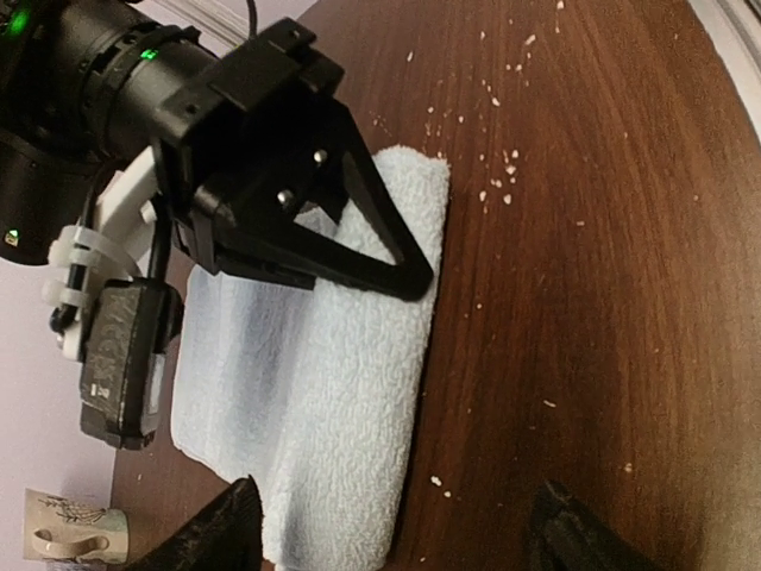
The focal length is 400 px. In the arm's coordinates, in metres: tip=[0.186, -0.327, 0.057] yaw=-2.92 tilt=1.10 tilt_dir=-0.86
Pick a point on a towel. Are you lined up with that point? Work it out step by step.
Towel: at (283, 347)
Going straight down, the gripper lands at: (485, 498)
Error right in the image: about -0.113 m
Error up in the image: about 0.079 m
Image right, in the arm's axes = (cos(yaw), sin(yaw)) = (cos(-2.92), sin(-2.92)) = (-0.976, -0.220)
Image up, in the arm's axes = (-sin(yaw), cos(yaw)) = (0.220, -0.976)
Move = error right * image right + error up * image up = -0.113 * (-0.976, -0.220) + 0.079 * (0.220, -0.976) = (0.128, -0.052) m
Goal = tip + move = (0.186, -0.327) + (0.128, -0.052) = (0.314, -0.379) m
Distance to move = sqrt(0.128^2 + (-0.052)^2) = 0.138 m
Lined up (within 0.02 m)? 0.138 >= 0.02, so no
